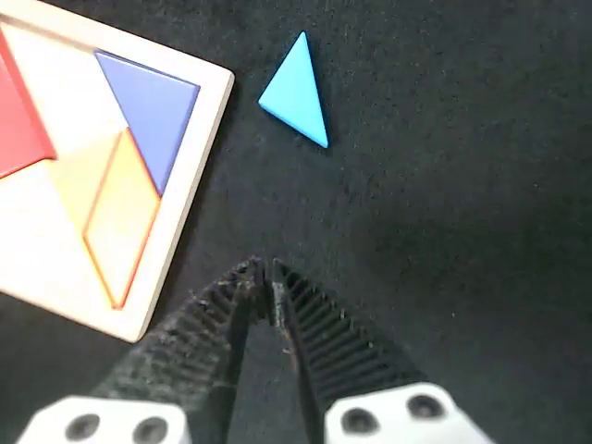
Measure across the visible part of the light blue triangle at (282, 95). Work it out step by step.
True size ≈ 2.5 cm
Opposite edges: (257, 101), (317, 88)
Size in pixels = sqrt((317 - 257)^2 + (101 - 88)^2) = 61 px
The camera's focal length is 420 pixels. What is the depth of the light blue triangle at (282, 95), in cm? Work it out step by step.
Depth = focal length * true size / size in pixels = 420 * 2.5 / 61 = 17.2 cm
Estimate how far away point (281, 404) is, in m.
0.18
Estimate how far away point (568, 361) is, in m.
0.18
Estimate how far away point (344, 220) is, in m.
0.18
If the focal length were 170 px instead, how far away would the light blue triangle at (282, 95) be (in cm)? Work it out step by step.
Depth = focal length * true size / size in pixels = 170 * 2.5 / 61 = 7.0 cm
